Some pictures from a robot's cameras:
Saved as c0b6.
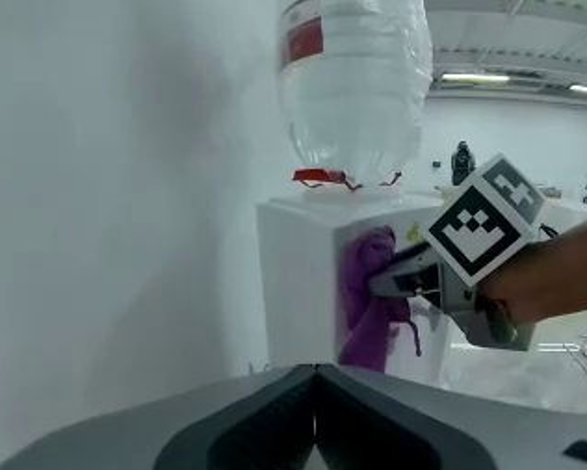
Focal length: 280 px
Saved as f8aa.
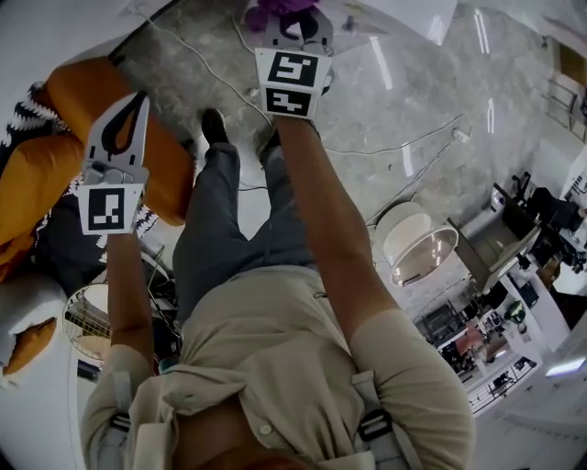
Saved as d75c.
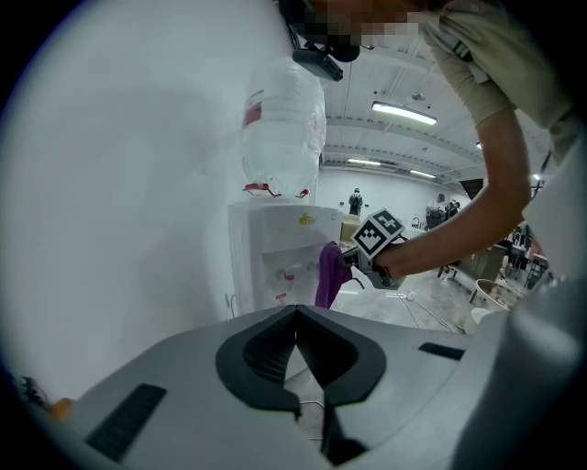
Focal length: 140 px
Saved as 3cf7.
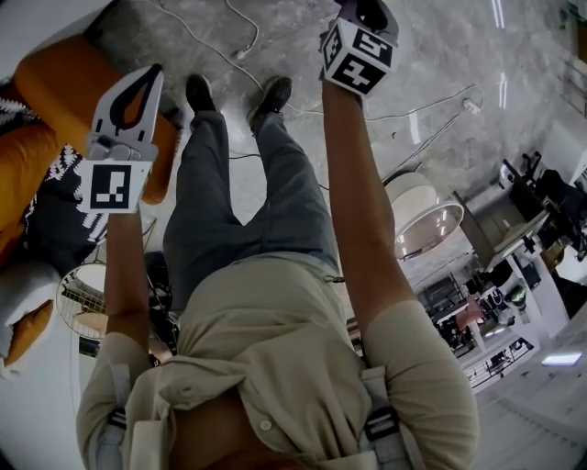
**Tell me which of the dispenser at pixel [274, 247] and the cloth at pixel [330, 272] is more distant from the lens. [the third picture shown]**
Of the dispenser at pixel [274, 247] and the cloth at pixel [330, 272], the one sitting further away is the cloth.

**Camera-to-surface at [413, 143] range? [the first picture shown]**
By my estimate, the surface at [413, 143] is 42.7 cm from the camera.

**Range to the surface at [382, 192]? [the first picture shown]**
The distance between the lens and the surface at [382, 192] is 46.6 cm.

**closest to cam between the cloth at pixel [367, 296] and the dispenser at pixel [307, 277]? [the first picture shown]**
Of the two, the cloth at pixel [367, 296] and the dispenser at pixel [307, 277], the one nearest the camera is the cloth.

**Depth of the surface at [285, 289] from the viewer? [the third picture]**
The depth of the surface at [285, 289] is 37.8 cm.

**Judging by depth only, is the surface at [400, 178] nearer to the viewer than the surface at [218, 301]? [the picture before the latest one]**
No.

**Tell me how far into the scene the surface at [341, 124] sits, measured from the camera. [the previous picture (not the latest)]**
The distance from the camera to the surface at [341, 124] is 304.0 cm.

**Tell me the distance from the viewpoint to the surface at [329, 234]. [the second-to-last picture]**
The image puts the surface at [329, 234] at a depth of 41.3 cm.

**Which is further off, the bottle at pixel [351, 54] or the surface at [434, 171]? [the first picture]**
Of the two, the bottle at pixel [351, 54] and the surface at [434, 171], the farther is the surface at [434, 171].

